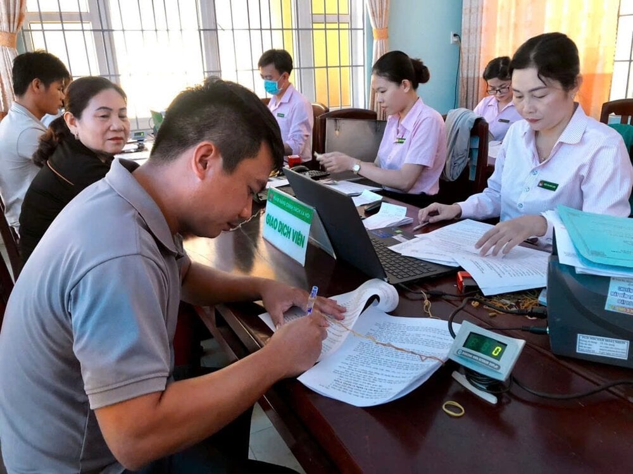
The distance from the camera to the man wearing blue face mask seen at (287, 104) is 3499 millimetres.
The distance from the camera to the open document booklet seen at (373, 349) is 1130 millimetres.
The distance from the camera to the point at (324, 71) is 4691 millimetres.
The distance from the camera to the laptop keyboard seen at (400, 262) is 1451 millimetres.
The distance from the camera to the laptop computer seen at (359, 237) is 1326 millimetres.
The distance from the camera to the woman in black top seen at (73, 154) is 1909 millimetres.
